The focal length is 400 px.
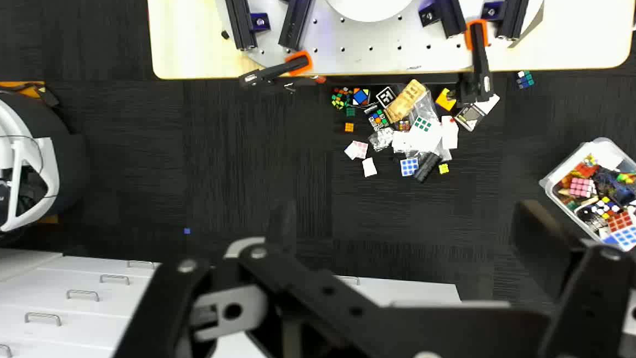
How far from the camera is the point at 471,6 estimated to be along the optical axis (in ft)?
1.540

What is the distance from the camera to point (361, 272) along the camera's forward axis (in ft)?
5.290

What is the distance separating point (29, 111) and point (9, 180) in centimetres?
29.7

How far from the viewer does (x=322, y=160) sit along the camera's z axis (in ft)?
5.165

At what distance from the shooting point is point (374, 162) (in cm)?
153.6

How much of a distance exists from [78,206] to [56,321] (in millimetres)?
798

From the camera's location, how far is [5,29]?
174.8cm

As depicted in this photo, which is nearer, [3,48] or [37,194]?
[37,194]

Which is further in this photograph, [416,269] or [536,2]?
[416,269]

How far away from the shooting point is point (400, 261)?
5.167 ft

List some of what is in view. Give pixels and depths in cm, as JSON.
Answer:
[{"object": "wooden table", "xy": [579, 43], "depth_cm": 48.3}]

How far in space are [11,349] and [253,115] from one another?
1.019 metres

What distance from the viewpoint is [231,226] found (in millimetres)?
1695

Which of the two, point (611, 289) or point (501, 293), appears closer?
point (611, 289)

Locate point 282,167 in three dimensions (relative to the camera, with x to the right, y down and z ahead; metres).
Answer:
(-0.139, -0.047, 1.610)

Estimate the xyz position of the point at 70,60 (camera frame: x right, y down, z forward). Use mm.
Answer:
(-1034, -496, 1714)

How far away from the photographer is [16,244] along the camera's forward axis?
1.917 m

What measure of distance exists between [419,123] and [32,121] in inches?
57.24
